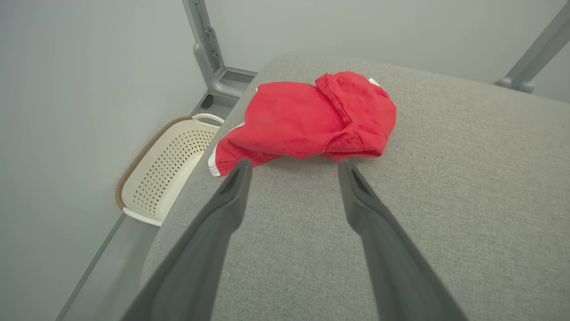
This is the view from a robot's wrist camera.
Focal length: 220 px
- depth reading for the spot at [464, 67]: 63 cm
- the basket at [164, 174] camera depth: 63 cm
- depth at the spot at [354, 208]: 8 cm
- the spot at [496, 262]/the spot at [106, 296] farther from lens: The spot at [106, 296]
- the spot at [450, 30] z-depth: 57 cm
